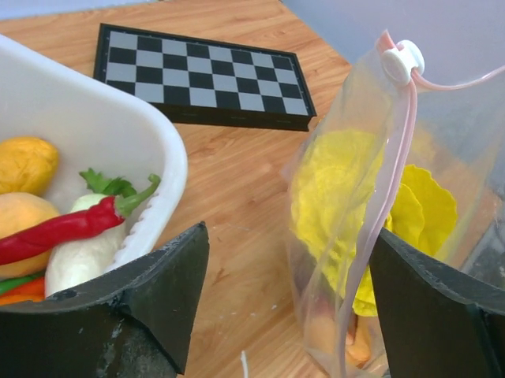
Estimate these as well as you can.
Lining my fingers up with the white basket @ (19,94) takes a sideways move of 0.260 meters to the left.
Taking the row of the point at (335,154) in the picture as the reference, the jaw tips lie below it.
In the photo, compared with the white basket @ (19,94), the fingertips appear lower.
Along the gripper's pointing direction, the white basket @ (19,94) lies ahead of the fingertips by 0.194 meters.
